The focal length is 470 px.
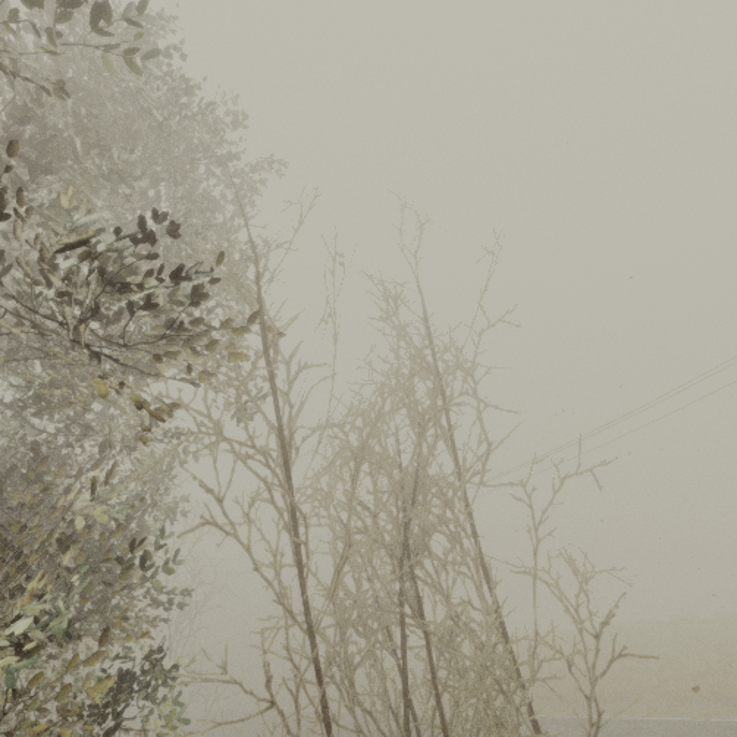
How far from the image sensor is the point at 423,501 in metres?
7.76

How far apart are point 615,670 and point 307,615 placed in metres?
23.3

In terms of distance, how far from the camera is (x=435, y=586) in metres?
7.22

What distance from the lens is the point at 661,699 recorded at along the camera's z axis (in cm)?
1745

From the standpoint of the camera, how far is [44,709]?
391cm

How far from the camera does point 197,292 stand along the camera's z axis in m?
3.79

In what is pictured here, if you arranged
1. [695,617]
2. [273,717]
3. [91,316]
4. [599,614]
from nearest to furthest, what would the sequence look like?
[91,316]
[273,717]
[695,617]
[599,614]

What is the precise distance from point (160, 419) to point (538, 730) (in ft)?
22.3

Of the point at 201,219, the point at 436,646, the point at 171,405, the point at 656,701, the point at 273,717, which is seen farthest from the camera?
the point at 273,717

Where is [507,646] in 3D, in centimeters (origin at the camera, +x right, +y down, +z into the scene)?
(192, 393, 655)

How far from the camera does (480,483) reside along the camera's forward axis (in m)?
7.94

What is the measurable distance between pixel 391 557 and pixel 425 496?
3.62 ft

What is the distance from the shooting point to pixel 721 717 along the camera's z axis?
48.6 ft

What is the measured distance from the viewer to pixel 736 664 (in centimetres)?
1923

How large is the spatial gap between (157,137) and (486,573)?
8918mm

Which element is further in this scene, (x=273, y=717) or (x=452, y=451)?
(x=273, y=717)

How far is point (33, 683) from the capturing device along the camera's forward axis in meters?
3.92

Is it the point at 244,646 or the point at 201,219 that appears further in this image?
the point at 244,646

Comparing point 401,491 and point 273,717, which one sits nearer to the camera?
point 401,491

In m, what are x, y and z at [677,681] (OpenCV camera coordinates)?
(11.99, 12.31, 18.62)
